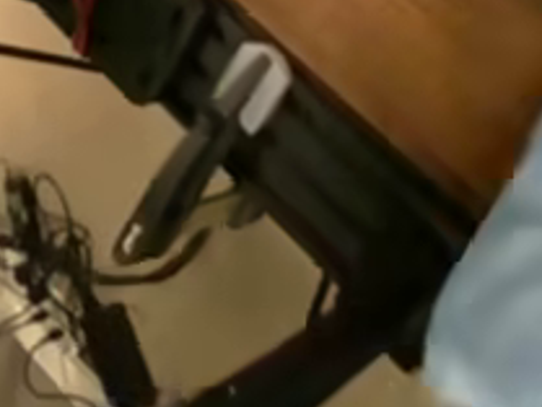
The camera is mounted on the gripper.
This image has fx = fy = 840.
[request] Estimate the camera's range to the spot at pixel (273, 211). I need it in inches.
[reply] roughly 15.2 in
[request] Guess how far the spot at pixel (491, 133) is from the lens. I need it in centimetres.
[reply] roughly 34.1 cm
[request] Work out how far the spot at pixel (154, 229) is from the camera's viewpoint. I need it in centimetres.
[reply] roughly 39.0 cm
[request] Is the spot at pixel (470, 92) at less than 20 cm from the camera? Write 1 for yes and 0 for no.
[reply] 0
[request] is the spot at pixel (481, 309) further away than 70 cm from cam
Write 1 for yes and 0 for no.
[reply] 0
